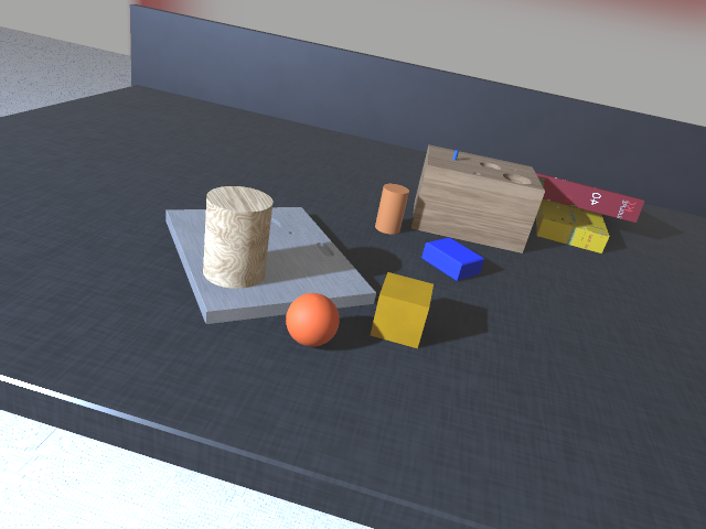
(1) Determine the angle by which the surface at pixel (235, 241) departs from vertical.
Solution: about 0°
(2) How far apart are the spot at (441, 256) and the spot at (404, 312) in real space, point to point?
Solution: about 14.9 centimeters
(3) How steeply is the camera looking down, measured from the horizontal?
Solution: about 28°
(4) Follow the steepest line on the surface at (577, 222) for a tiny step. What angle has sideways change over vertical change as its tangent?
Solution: about 89°
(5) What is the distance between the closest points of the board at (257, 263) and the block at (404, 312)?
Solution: about 1.1 centimeters
